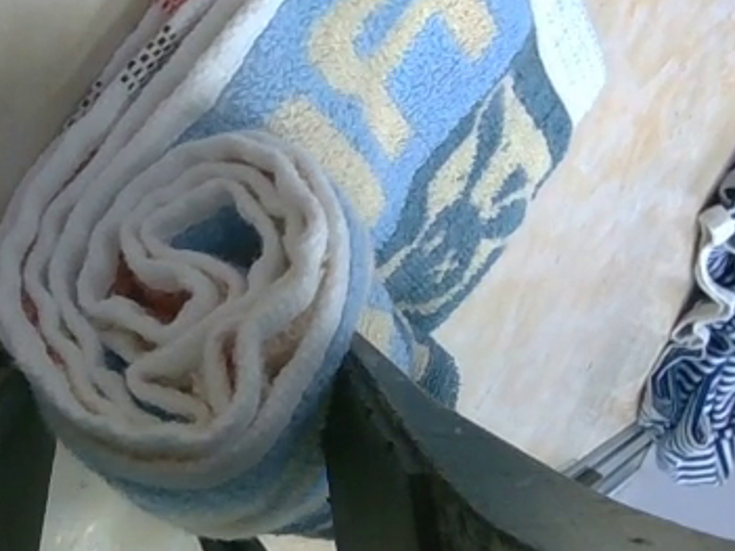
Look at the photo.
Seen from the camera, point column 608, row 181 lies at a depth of 38 cm.
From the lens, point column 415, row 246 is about 20 cm away.
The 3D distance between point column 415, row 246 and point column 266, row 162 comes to 8 cm.
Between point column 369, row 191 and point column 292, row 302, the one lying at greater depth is point column 369, row 191.
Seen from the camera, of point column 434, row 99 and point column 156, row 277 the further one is point column 434, row 99.
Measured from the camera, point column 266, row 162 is 13 cm away.
